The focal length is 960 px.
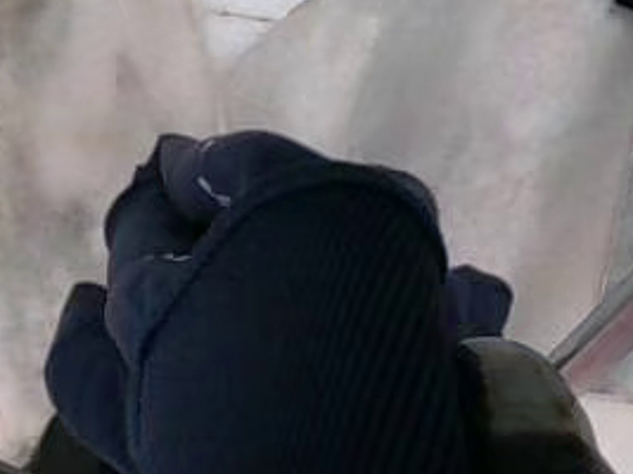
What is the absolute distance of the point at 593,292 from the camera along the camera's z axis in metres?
0.672

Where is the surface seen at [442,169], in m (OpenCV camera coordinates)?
(0.085, -0.045, 0.670)

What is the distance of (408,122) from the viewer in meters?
0.670

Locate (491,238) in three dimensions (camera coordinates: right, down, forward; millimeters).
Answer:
(120, 2, 669)

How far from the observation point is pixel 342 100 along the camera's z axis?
2.190 feet

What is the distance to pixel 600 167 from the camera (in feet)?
2.225

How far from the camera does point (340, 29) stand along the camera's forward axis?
26.42 inches

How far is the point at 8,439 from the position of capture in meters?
0.629

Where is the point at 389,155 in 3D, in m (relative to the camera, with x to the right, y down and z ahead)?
(0.049, -0.054, 0.668)

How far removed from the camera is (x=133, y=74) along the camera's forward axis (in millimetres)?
656

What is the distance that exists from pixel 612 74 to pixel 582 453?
649 millimetres

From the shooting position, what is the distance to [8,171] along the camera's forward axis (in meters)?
0.643

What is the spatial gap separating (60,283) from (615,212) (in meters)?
0.382

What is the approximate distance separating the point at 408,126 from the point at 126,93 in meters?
0.192

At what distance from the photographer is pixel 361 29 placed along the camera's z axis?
0.672 m
